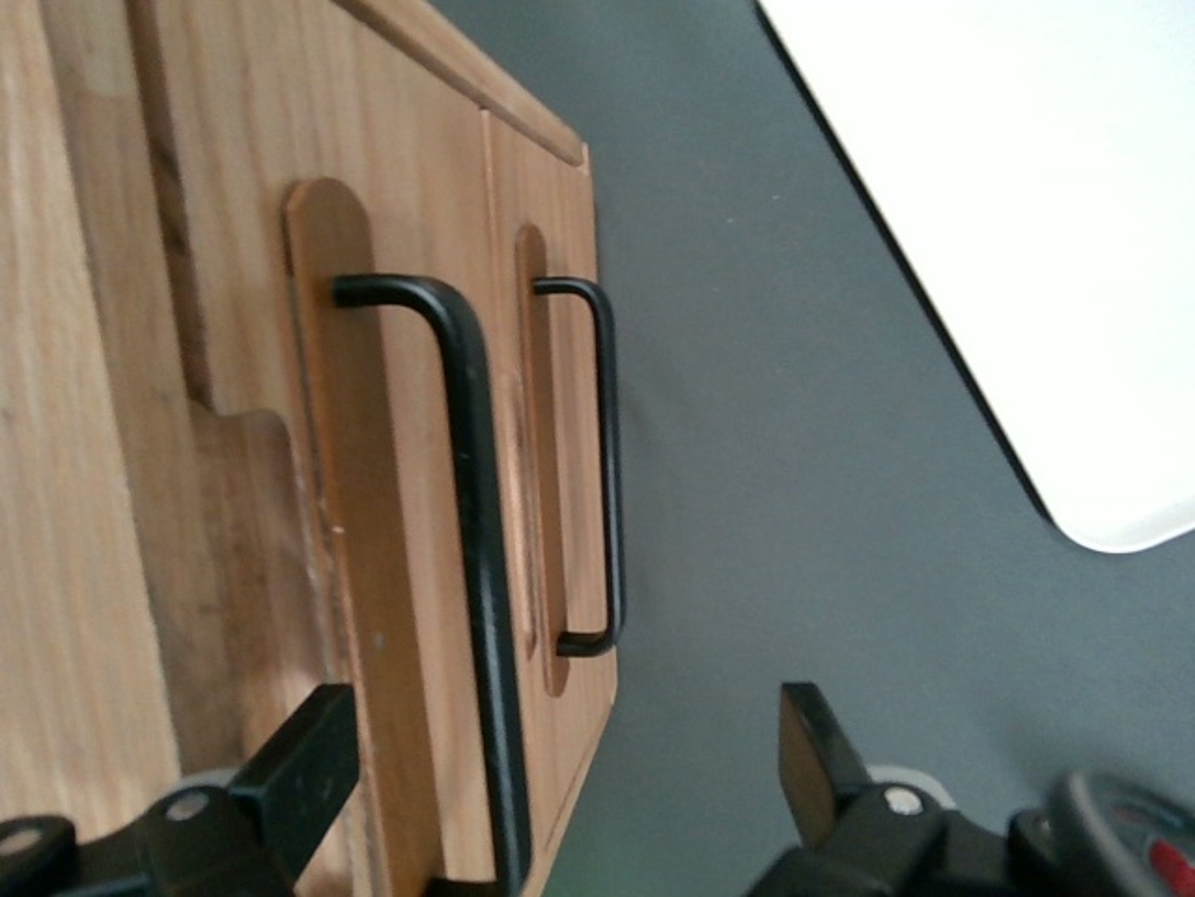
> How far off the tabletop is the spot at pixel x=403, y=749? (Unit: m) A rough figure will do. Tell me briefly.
Its height is 0.27 meters.
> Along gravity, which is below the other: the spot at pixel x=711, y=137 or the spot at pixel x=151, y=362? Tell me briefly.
The spot at pixel x=711, y=137 is lower.
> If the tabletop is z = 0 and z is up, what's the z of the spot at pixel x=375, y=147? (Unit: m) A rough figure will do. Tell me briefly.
Its height is 0.24 meters.
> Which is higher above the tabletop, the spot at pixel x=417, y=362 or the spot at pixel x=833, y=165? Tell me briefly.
The spot at pixel x=417, y=362 is higher.
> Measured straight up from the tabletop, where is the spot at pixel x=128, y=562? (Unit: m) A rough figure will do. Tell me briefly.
It's 0.33 meters up.
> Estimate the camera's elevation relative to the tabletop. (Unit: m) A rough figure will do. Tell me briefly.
It's 0.42 meters up.
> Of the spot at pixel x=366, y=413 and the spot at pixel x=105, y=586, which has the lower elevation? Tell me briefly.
It's the spot at pixel x=366, y=413.
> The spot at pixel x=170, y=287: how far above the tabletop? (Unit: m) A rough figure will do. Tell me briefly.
It's 0.32 meters up.
